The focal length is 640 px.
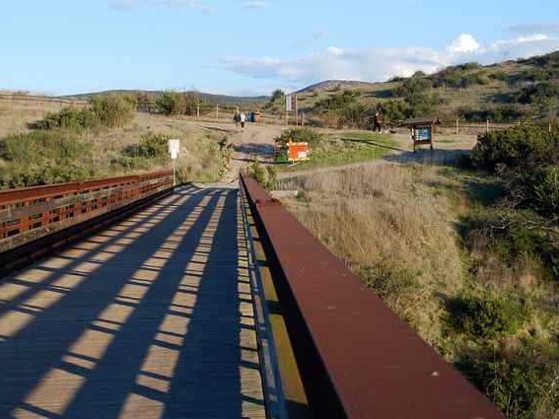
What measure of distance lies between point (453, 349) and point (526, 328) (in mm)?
2357

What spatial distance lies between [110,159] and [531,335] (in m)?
32.1

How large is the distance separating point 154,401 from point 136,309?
2.83 metres

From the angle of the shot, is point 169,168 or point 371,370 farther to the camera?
point 169,168

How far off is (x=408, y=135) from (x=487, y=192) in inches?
999

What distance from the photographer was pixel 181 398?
4552 mm

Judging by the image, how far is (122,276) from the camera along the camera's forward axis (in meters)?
9.14

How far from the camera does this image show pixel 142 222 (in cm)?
1697

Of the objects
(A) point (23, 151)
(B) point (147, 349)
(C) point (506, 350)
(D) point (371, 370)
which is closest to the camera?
(D) point (371, 370)

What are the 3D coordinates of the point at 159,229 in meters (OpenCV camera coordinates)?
(-2.90, 0.48, 15.24)

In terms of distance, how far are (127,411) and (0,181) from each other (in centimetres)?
2929

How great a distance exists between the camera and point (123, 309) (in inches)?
283

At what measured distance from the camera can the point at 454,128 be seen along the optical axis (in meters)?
55.8

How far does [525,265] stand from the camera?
19.0 m

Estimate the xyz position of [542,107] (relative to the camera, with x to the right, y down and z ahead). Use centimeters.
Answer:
(2504, -967, 6152)

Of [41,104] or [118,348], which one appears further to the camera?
[41,104]

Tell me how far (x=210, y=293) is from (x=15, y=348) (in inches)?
111

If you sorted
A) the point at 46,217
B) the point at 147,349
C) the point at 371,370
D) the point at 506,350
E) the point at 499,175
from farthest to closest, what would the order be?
the point at 499,175, the point at 506,350, the point at 46,217, the point at 147,349, the point at 371,370

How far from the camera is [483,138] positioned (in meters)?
34.2

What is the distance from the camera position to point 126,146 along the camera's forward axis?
45596mm

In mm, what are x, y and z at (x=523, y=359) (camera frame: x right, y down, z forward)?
(4865, 2997, 12905)

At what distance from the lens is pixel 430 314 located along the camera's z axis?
15645 millimetres
